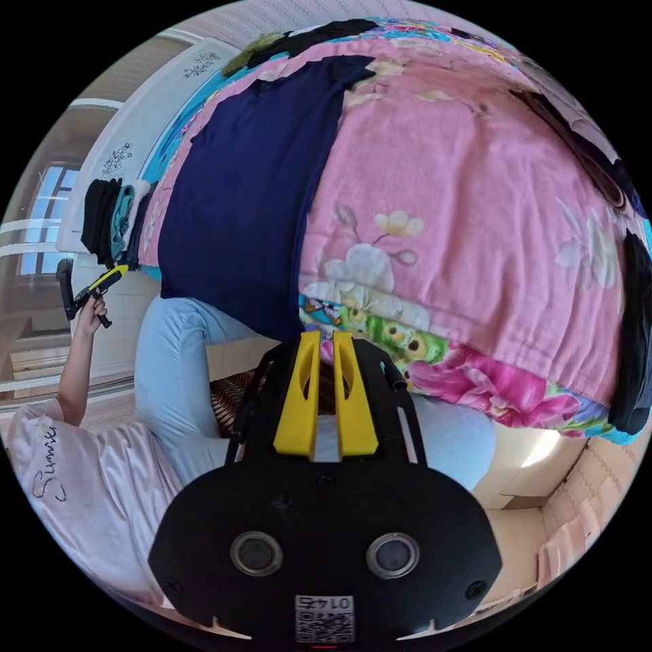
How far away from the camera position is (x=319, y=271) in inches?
7.11

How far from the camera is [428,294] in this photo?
0.466 ft

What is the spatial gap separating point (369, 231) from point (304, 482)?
173 millimetres

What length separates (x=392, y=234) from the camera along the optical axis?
14.3cm

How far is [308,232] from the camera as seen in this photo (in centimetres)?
17.6

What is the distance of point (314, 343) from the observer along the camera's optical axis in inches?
4.26

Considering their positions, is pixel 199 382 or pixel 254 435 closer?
pixel 254 435

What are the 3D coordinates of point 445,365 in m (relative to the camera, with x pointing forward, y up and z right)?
(0.163, -0.032, 0.118)

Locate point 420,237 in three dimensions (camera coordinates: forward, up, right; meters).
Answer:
(0.134, 0.078, 0.079)

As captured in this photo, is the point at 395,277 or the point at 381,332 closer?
the point at 395,277

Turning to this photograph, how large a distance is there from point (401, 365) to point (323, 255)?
0.143 metres

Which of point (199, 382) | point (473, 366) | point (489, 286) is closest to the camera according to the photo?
point (489, 286)

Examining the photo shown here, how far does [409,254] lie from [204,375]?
439 millimetres

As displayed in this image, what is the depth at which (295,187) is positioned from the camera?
173mm

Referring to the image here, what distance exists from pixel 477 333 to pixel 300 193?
0.217 meters

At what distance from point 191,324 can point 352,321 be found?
38.7 centimetres

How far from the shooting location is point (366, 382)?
0.083 m

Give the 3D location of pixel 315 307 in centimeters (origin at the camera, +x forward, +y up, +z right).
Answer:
(20.3, 2.7, -0.9)

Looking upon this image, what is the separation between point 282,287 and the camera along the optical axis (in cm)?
21.0

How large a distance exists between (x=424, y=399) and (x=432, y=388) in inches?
0.55

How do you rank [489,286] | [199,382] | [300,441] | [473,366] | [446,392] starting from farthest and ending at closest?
[199,382], [446,392], [473,366], [489,286], [300,441]

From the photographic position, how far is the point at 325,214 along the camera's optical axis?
164mm

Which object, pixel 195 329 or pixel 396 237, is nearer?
pixel 396 237
